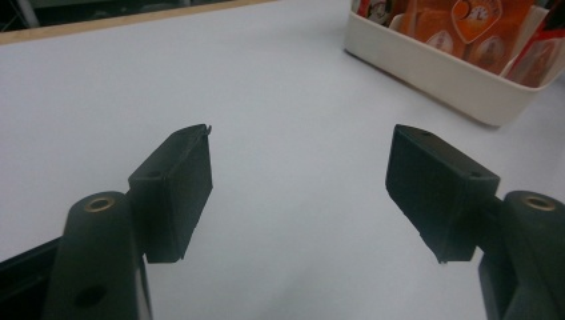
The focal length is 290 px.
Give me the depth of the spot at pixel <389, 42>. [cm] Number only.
32.7
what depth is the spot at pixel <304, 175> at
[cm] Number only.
21.4
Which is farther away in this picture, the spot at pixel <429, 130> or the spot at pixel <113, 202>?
spot at pixel <429, 130>
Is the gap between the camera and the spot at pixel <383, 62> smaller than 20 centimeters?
Nope
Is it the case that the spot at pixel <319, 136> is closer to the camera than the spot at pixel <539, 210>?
Nope
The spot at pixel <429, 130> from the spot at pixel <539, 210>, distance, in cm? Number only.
23.9
